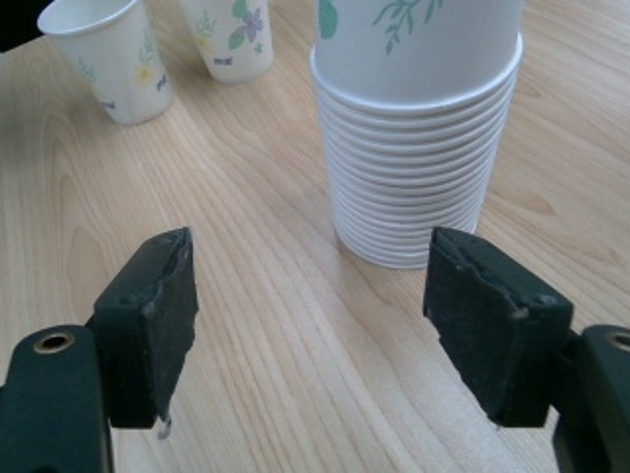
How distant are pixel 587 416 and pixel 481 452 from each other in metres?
0.11

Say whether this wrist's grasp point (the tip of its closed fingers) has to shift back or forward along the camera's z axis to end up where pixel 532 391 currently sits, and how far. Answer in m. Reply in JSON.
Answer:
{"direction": "back", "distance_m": 0.038}

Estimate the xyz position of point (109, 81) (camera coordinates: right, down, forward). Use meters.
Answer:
(-0.142, -0.107, 0.282)

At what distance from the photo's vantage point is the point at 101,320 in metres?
0.07

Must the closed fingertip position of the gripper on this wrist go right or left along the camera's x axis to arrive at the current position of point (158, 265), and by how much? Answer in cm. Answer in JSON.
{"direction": "left", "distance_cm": 2.9}

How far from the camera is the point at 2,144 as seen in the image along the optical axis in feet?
1.07

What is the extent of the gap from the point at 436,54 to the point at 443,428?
132mm

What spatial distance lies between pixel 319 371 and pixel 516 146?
16.6 centimetres

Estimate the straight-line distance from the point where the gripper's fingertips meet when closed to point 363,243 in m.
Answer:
0.10

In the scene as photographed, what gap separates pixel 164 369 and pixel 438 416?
0.13m

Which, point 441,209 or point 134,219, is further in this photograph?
point 134,219

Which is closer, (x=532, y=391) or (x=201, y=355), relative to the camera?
(x=532, y=391)

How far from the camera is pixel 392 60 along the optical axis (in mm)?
128

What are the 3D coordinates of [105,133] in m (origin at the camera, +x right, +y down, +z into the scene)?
(-0.161, -0.080, 0.315)

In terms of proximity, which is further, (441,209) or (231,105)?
(231,105)

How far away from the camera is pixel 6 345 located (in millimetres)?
212

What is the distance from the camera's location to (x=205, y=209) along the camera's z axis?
0.826ft

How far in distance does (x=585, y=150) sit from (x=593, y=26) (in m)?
0.12

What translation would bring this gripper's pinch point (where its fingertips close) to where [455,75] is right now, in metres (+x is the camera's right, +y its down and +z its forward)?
(0.043, -0.054, 0.018)

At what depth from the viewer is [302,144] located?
0.27 meters

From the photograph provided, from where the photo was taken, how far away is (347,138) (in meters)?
0.16

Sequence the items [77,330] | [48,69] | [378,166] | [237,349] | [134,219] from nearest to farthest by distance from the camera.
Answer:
[77,330] → [378,166] → [237,349] → [134,219] → [48,69]

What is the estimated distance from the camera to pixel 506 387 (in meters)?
0.07

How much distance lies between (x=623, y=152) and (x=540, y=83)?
2.71 inches

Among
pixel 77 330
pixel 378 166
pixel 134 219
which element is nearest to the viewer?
pixel 77 330

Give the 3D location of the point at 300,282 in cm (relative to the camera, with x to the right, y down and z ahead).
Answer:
(-0.8, 2.3, 21.3)

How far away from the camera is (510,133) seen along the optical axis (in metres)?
0.26
